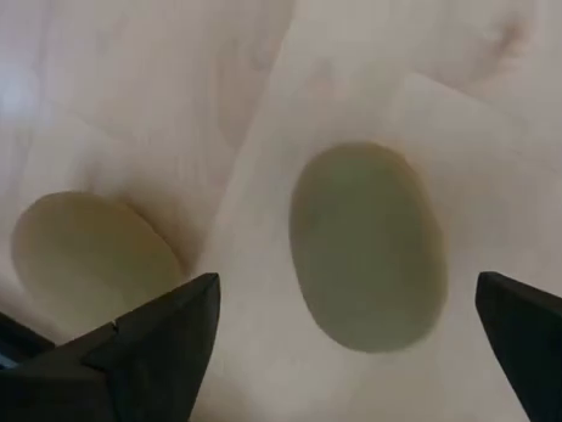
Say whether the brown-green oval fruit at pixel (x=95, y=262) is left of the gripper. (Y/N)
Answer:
Y
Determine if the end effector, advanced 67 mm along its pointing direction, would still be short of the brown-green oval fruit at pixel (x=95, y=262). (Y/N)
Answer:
N
